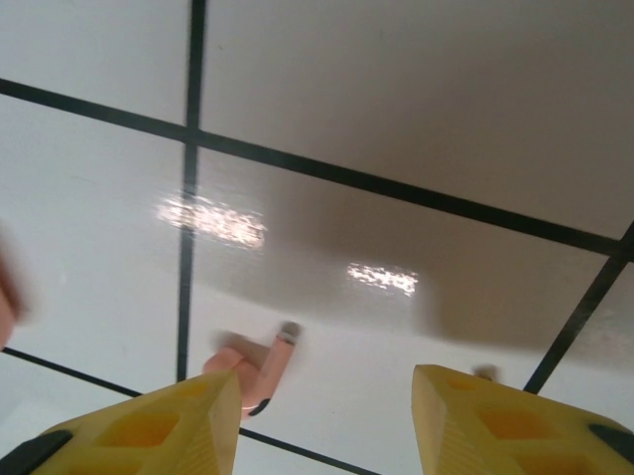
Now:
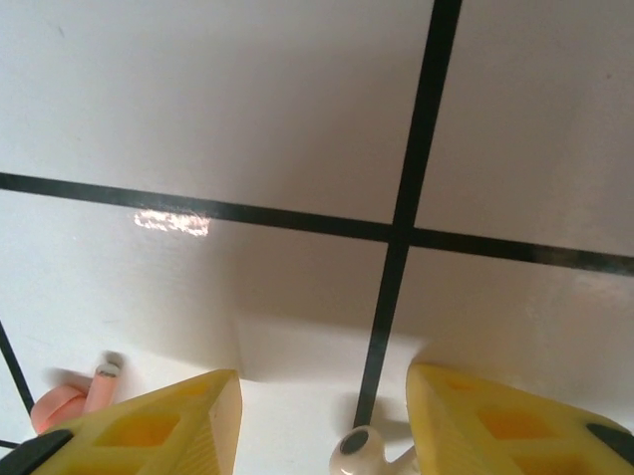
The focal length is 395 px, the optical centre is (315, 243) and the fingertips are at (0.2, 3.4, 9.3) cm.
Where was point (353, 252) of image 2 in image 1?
[571, 259]
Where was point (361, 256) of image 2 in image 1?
[577, 262]
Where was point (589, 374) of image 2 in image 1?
out of view
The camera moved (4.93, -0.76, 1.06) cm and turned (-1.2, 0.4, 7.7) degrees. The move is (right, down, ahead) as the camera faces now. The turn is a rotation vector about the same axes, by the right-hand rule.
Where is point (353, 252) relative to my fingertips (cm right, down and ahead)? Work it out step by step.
Same point in image 1: (571, 259)
Lens distortion: small
Without the rotation = (571, 259) rotated by (1.2, -0.4, -7.7) degrees = (566, 217)
Parallax in x = 566 - 353 = 213 px
Pixels from centre = 566 - 315 = 251 px
Depth = (focal length * move right - pixels from centre * move ahead) / parallax = (395 * 4.93 - 251 * 1.06) / 213 = (1947.35 - 266.06) / 213 = 1681.29 / 213 = 7.9 cm
Right of the camera = (x - centre x) * depth / focal length = (353 - 315) * 7.9 / 395 = 0.8 cm
Down from the camera = (y - centre y) * depth / focal length = (252 - 243) * 7.9 / 395 = 0.2 cm
From the fingertips = (right, down, depth) - fingertips = (0.8, 0.2, 7.9) - (0.2, 3.4, 9.3) = (0.6, -3.2, -1.4) cm
Would closing now pinch that exact spot? no
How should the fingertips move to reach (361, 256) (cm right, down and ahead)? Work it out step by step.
Same point in image 1: (577, 262)
Lens distortion: small
Without the rotation = (577, 262) rotated by (1.2, -0.4, -7.7) degrees = (573, 219)
Parallax in x = 573 - 361 = 212 px
Pixels from centre = 573 - 315 = 258 px
Depth = (focal length * move right - pixels from centre * move ahead) / parallax = (395 * 4.93 - 258 * 1.06) / 212 = (1947.35 - 273.48) / 212 = 1673.87 / 212 = 7.9 cm
Right of the camera = (x - centre x) * depth / focal length = (361 - 315) * 7.9 / 395 = 0.9 cm
Down from the camera = (y - centre y) * depth / focal length = (256 - 243) * 7.9 / 395 = 0.3 cm
From the fingertips = (right, down, depth) - fingertips = (0.9, 0.3, 7.9) - (0.2, 3.4, 9.3) = (0.7, -3.1, -1.4) cm
Would closing now pinch that exact spot? no
